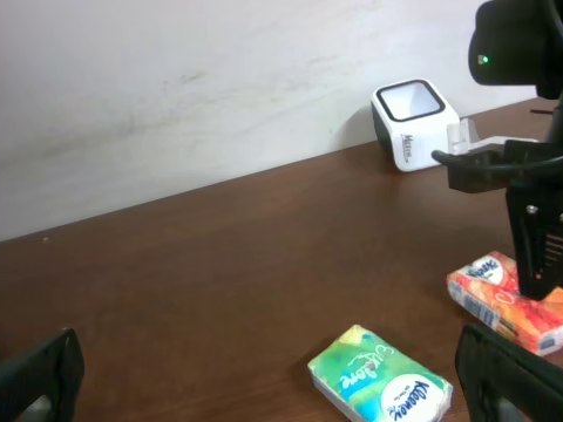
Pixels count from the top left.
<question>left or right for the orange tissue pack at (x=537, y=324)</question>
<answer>Right.</answer>
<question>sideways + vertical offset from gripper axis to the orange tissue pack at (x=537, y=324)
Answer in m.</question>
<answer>0.175 metres to the right, 0.103 metres down.</answer>
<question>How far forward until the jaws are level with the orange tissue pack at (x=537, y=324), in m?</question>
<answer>Approx. 0.119 metres.</answer>
